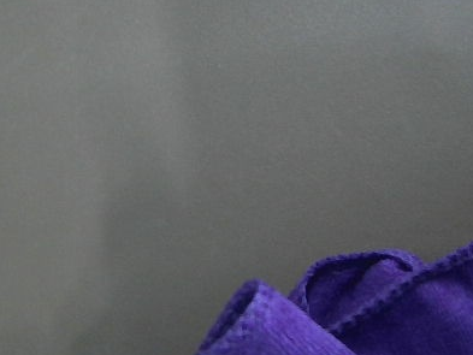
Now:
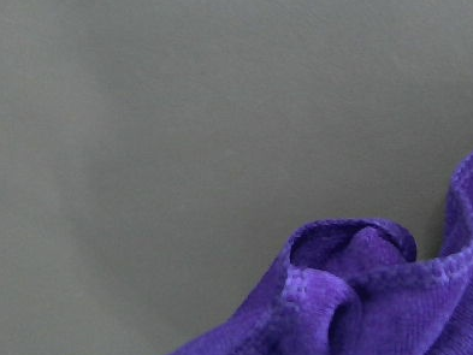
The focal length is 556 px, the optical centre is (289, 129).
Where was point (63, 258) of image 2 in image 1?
[0, 314]
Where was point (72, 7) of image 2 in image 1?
[27, 64]
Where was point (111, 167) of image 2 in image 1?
[53, 225]
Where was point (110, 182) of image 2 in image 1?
[51, 240]
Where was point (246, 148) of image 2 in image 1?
[186, 212]
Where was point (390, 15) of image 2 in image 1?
[338, 80]
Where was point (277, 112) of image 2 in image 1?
[219, 176]
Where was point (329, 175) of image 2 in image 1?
[269, 244]
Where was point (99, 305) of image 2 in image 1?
out of view
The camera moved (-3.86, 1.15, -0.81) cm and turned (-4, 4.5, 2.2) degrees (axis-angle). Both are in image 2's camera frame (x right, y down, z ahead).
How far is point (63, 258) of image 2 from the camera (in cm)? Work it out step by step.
Same point in image 1: (0, 314)
Lens distortion: small
With the camera's turn undone = (0, 314) rotated by (4, -4.5, -2.2) degrees = (-44, 291)
Disparity in x = -44 - 63 = -107 px
Pixels from centre = -44 - 289 = -333 px
Depth = (focal length * move right - pixels from centre * move ahead) / disparity = (556 * (-3.86) - (-333) * (-0.81)) / (-107) = (-2146.16 - 269.73) / (-107) = -2415.89 / (-107) = 22.6 cm
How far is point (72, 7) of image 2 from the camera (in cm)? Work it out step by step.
Same point in image 1: (27, 64)
Lens distortion: small
With the camera's turn undone = (27, 64) rotated by (4, -4.5, -2.2) degrees = (-35, 32)
Disparity in x = -35 - 72 = -107 px
Pixels from centre = -35 - 289 = -324 px
Depth = (focal length * move right - pixels from centre * move ahead) / disparity = (556 * (-3.86) - (-324) * (-0.81)) / (-107) = (-2146.16 - 262.44) / (-107) = -2408.6 / (-107) = 22.5 cm
